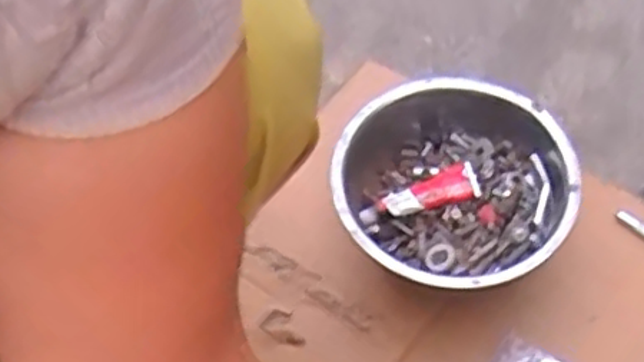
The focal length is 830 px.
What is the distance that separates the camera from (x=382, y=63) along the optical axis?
794mm

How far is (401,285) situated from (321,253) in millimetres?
71

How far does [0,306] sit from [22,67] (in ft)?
0.37

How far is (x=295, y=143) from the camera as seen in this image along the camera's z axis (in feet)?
1.17

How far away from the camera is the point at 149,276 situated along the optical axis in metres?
0.28

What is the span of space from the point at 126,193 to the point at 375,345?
0.40 m

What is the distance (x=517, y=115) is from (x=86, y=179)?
456 mm

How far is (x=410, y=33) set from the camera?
0.81m

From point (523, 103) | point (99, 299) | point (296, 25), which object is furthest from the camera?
point (523, 103)

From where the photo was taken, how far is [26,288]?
0.29 meters

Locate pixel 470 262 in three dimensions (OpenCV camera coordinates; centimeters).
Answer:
(11.4, 6.3, 62.5)

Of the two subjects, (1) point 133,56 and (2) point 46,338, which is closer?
(1) point 133,56

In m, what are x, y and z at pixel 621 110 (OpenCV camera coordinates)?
(0.276, -0.065, 0.734)

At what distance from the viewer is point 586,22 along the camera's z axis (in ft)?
2.60

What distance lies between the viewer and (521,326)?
2.015 ft

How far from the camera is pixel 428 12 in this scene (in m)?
0.82

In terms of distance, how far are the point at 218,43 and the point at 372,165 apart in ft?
1.45

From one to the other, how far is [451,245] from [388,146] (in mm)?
111

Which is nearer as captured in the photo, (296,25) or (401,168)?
(296,25)

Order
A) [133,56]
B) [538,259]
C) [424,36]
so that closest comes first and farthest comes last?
[133,56] < [538,259] < [424,36]

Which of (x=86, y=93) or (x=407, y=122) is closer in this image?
(x=86, y=93)

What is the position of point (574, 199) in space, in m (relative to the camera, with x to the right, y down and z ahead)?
(0.186, 0.014, 0.590)

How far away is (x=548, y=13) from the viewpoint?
80.5 cm
